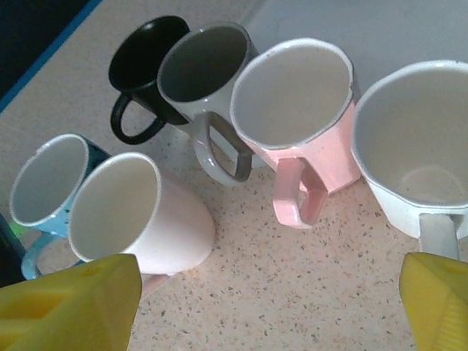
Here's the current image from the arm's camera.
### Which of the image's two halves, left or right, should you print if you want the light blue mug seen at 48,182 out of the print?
right

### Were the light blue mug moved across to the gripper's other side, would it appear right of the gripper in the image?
yes

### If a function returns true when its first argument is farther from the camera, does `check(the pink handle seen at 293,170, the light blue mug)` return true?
no

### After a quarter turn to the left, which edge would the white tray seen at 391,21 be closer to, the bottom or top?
top

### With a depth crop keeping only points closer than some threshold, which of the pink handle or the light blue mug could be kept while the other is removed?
the pink handle

